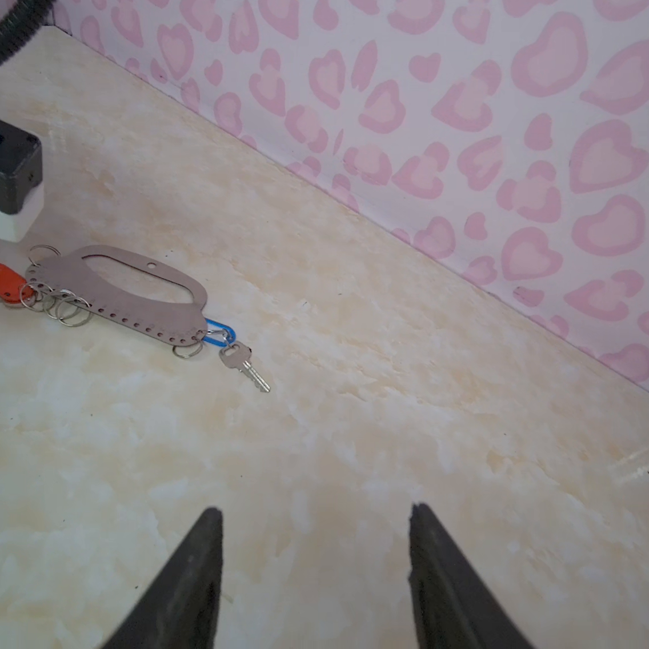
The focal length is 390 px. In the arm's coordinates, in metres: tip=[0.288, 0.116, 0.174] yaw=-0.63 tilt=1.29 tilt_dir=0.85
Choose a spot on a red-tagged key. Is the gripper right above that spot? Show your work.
Red-tagged key: at (0, 279)
Spot straight below the gripper: (222, 642)
Error right in the picture: about -0.209 m
Error up in the picture: about 0.204 m
Picture right, in the arm's axes = (cos(yaw), sin(yaw)) = (cos(-0.63), sin(-0.63)) = (0.808, -0.589)
Picture up, in the arm's axes = (-sin(yaw), cos(yaw)) = (0.589, 0.808)
Move = error right * picture right + error up * picture up = -0.209 * (0.808, -0.589) + 0.204 * (0.589, 0.808) = (-0.049, 0.288) m
New position = tip + move = (0.288, 0.116) + (-0.049, 0.288) = (0.239, 0.404) m
Distance to move = sqrt((-0.049)^2 + 0.288^2) = 0.292 m
Lined up (within 0.02 m)? 0.292 >= 0.02, so no
